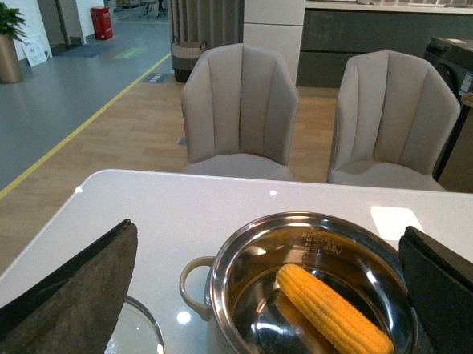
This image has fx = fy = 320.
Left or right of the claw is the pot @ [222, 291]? Easy: left.
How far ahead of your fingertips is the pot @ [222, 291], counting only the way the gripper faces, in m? About 0.161 m along the axis.
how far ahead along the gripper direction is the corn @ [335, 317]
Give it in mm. 159 mm ahead.
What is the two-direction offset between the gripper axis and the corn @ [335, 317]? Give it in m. It's 0.107 m right and 0.274 m down in the gripper's frame.
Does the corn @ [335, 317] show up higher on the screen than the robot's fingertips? No.
